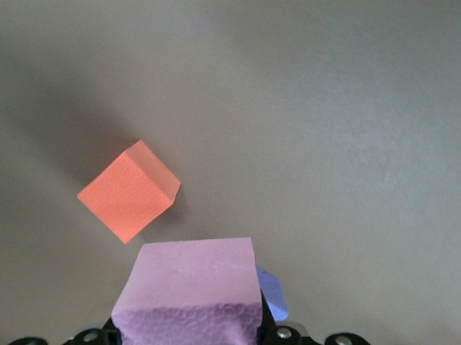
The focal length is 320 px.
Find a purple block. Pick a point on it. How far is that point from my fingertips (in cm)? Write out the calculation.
Where the fingertips would meet: at (195, 301), depth ~ 16.4 cm
Purple block: at (186, 313), depth ~ 12.1 cm
Ahead = object depth - fingertip depth = 12.1 - 16.4 = -4.3 cm
Right of the fingertips ~ -0.1 cm
Down from the fingertips ~ -1.1 cm
Straight-line distance = sqrt(ahead**2 + right**2 + down**2) = sqrt((-4.3)**2 + (-0.1)**2 + (-1.1)**2) = 4.4 cm
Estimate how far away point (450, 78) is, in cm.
29.3
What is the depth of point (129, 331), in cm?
12.4
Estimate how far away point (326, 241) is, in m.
0.344
